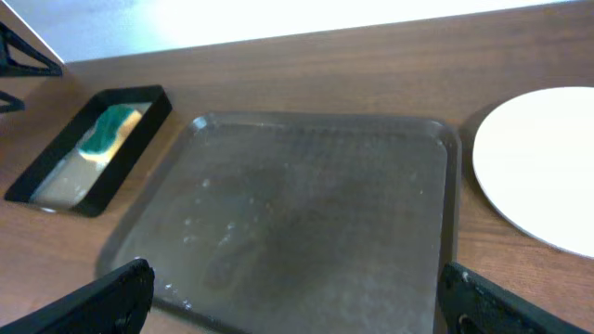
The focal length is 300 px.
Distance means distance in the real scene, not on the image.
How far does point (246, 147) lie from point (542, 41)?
454mm

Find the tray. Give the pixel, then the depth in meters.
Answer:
(306,213), 0.354 meters

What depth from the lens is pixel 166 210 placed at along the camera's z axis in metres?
0.42

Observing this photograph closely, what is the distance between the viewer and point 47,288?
392 mm

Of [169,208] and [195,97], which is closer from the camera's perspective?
[169,208]

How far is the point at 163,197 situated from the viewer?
436 millimetres

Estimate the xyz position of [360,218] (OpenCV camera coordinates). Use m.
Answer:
(0.073, 0.058, 0.332)

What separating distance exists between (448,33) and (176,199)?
505mm

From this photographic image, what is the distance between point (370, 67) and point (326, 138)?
0.17 meters

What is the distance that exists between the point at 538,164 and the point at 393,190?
0.497 feet

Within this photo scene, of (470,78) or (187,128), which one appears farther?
(187,128)

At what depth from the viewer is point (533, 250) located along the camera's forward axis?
0.27 meters

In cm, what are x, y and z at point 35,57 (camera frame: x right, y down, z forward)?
(-32.6, -13.7, 37.6)

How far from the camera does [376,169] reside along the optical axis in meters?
0.36

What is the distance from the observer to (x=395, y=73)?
0.47 metres

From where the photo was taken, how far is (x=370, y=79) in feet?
1.57

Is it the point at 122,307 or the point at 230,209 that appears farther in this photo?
the point at 230,209

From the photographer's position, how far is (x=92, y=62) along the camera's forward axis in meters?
0.86
